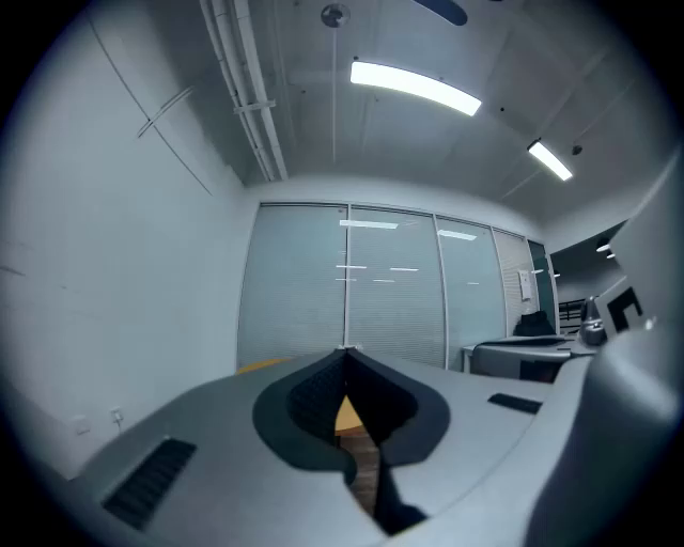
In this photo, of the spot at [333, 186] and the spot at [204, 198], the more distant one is the spot at [333, 186].
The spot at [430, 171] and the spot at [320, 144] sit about 1.66m from each other.
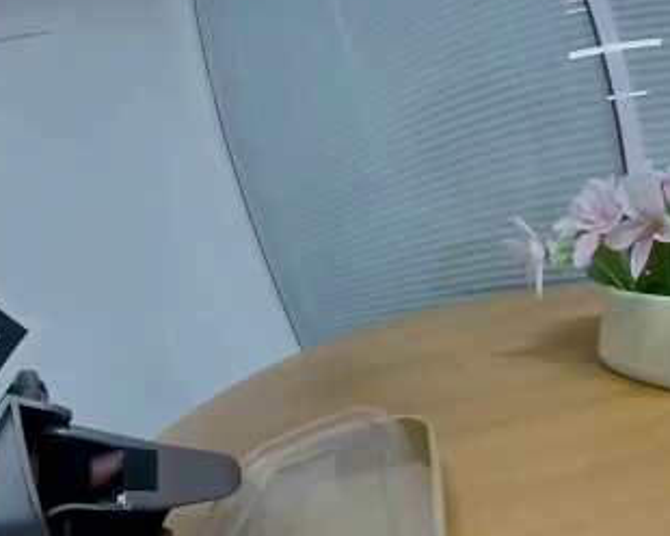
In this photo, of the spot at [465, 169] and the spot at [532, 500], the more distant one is the spot at [465, 169].
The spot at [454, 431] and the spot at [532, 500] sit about 0.10m from each other.
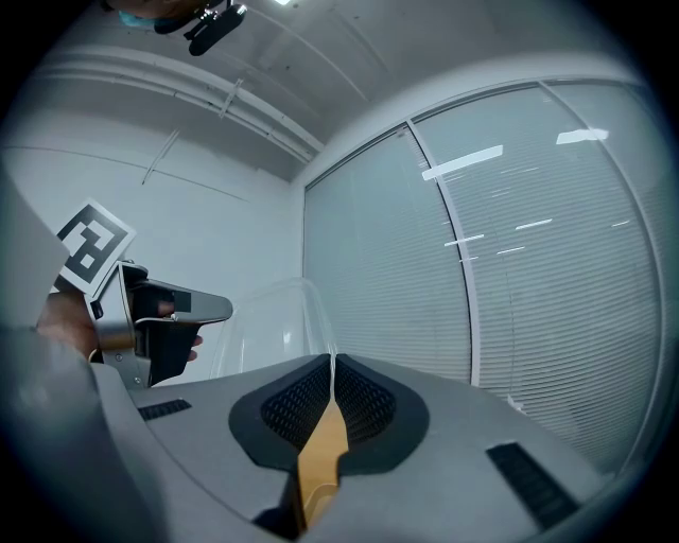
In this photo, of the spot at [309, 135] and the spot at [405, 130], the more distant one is the spot at [309, 135].
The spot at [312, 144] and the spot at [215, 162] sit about 0.87m from each other.
